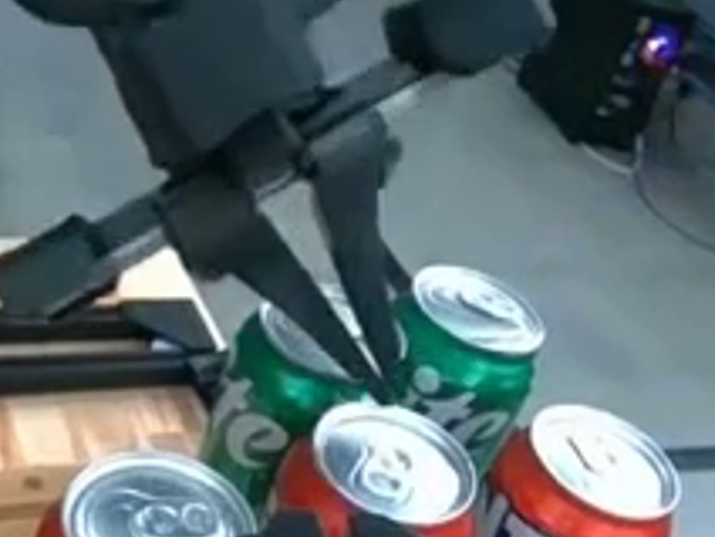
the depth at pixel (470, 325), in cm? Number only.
42.3
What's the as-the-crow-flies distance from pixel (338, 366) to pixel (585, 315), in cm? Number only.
244.7
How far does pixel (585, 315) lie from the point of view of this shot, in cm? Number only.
275.8
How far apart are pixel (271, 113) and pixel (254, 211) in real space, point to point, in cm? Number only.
2.9
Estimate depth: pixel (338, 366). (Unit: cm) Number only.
37.8
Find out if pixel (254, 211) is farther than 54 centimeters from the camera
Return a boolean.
false
